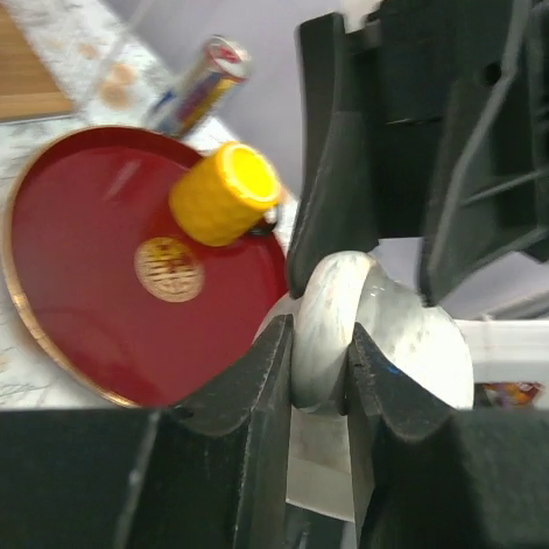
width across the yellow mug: 117 millimeters
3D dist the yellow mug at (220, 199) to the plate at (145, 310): 129 millimeters
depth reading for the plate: 418 millimeters
